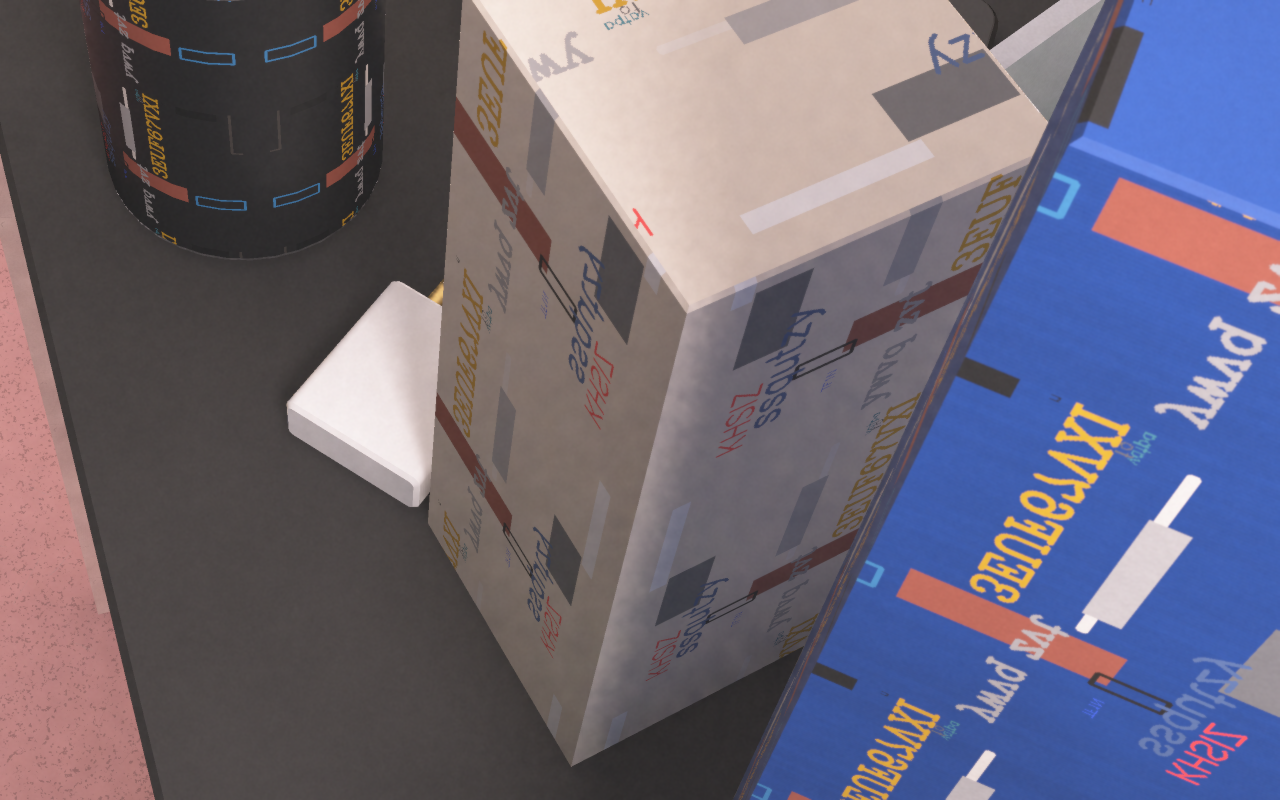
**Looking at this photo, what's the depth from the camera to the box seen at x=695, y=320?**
about 31.2 centimeters

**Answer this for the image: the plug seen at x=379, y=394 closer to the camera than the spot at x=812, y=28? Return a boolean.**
false

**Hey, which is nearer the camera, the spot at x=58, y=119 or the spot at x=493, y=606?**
the spot at x=493, y=606

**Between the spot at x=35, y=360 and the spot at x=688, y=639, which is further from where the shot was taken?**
the spot at x=35, y=360

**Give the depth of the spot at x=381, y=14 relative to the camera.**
about 49.5 centimeters

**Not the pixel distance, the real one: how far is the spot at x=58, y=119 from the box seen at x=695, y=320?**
about 30.1 centimeters

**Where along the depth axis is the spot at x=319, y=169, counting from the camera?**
about 51.1 centimeters

